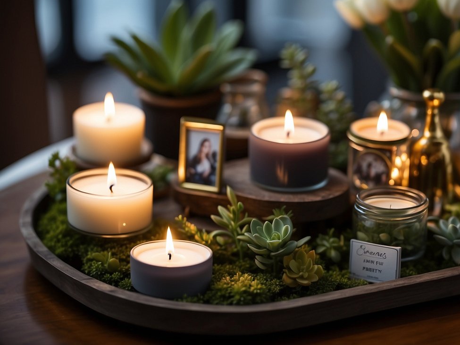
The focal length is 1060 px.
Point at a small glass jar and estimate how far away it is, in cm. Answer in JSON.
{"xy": [242, 111], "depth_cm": 127.5}
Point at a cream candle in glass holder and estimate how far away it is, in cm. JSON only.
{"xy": [110, 202], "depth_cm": 101.5}
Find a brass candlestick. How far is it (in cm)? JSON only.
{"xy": [432, 157], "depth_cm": 110.2}
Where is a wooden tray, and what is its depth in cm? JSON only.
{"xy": [288, 308], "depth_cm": 93.1}
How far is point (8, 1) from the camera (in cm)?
137.9
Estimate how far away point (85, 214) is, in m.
1.022
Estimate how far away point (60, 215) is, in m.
1.101
